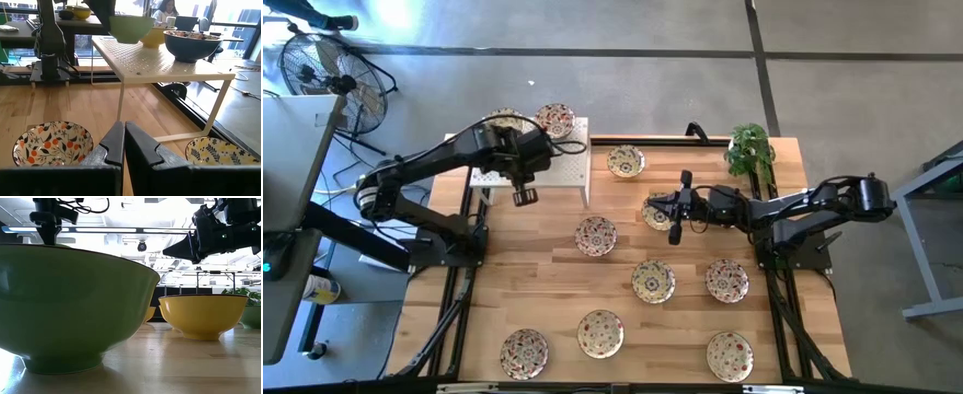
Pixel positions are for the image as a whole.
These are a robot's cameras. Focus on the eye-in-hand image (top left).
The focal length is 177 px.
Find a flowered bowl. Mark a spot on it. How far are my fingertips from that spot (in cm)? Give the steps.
Where the fingertips would meet: pixel (125, 128), depth ≈ 10.9 cm
Flowered bowl: pixel (52, 142), depth ≈ 32.4 cm
Ahead = object depth − fingertip depth = 32.4 − 10.9 = 21.5 cm
Right of the fingertips ≈ -11.4 cm
Down from the fingertips ≈ 6.3 cm
Straight-line distance = √(ahead² + right² + down²) = √(21.5² + (-11.4)² + 6.3²) = 25.1 cm
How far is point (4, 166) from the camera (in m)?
0.29
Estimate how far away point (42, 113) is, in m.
0.44
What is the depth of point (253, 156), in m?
0.28
